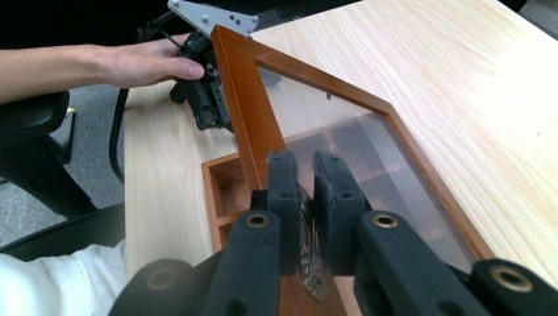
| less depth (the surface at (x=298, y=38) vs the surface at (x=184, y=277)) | surface at (x=184, y=277) |
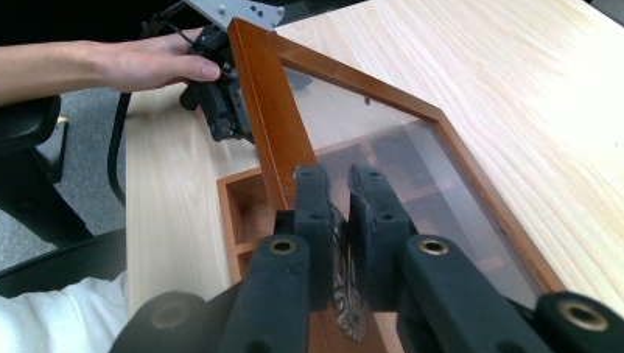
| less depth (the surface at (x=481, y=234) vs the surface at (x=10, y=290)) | surface at (x=481, y=234) |
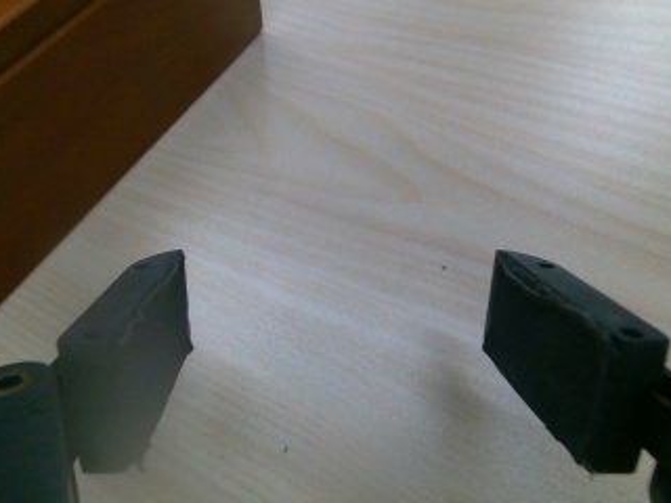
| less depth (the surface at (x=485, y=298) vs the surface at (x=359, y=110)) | surface at (x=485, y=298) |
